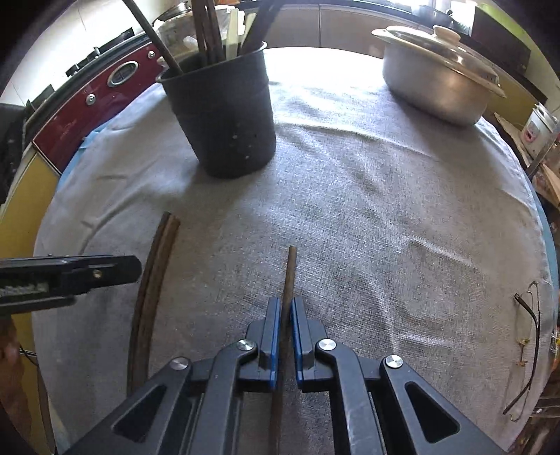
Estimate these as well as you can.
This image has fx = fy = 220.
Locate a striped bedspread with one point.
I can't find the striped bedspread in this picture.

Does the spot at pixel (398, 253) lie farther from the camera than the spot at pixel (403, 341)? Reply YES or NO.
YES

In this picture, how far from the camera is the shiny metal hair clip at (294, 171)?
I'd need a view that shows the shiny metal hair clip, and this one doesn't.

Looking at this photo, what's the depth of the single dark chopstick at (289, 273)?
5.3 in or so.

